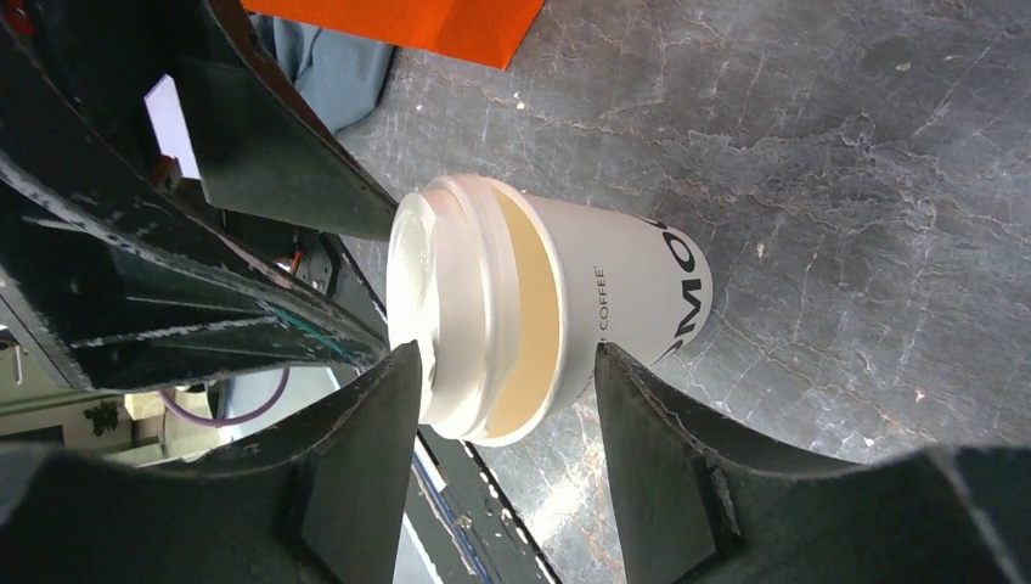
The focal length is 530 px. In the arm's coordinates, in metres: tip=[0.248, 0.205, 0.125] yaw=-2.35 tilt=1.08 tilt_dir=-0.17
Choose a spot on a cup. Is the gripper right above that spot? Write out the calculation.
Cup: pixel (531, 276)
Spot straight below the gripper: (507, 352)
Gap right in the picture ≈ 0.005 m
Gap up in the picture ≈ 0.022 m
Picture right, in the arm's axes = (cos(yaw), sin(yaw)) = (cos(-2.35), sin(-2.35)) = (-0.703, -0.711)
Picture up, in the arm's axes = (-sin(yaw), cos(yaw)) = (0.711, -0.703)
Move = gap right × picture right + gap up × picture up = 0.005 × (-0.703, -0.711) + 0.022 × (0.711, -0.703) = (0.012, -0.019) m
Goal = tip + move = (0.248, 0.205) + (0.012, -0.019) = (0.260, 0.186) m
Distance to move = √(0.012² + (-0.019)²) = 0.022 m
Lined up (within 0.02 m)? 0.022 ≥ 0.02, so no
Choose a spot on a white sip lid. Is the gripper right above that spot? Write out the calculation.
White sip lid: pixel (452, 280)
Spot straight below the gripper: (507, 352)
Gap right in the picture ≈ -0.008 m
Gap up in the picture ≈ 0.021 m
Picture right, in the arm's axes = (cos(yaw), sin(yaw)) = (cos(-2.35), sin(-2.35)) = (-0.703, -0.711)
Picture up, in the arm's axes = (-sin(yaw), cos(yaw)) = (0.711, -0.703)
Move = gap right × picture right + gap up × picture up = -0.008 × (-0.703, -0.711) + 0.021 × (0.711, -0.703) = (0.021, -0.009) m
Goal = tip + move = (0.248, 0.205) + (0.021, -0.009) = (0.269, 0.196) m
Distance to move = √(0.021² + (-0.009)²) = 0.023 m
Lined up (within 0.02 m)? 0.023 ≥ 0.02, so no
